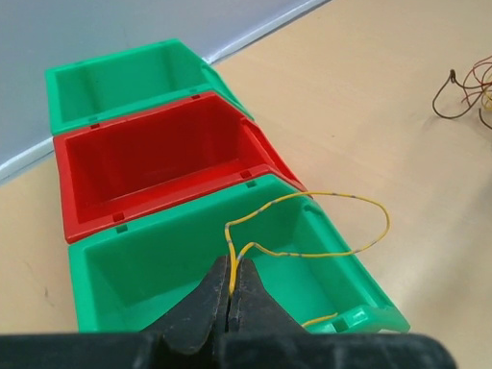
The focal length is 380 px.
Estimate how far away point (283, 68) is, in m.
0.50
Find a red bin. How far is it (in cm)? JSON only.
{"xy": [127, 168], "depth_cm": 33.9}
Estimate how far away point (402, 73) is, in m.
0.48
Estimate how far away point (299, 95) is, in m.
0.46
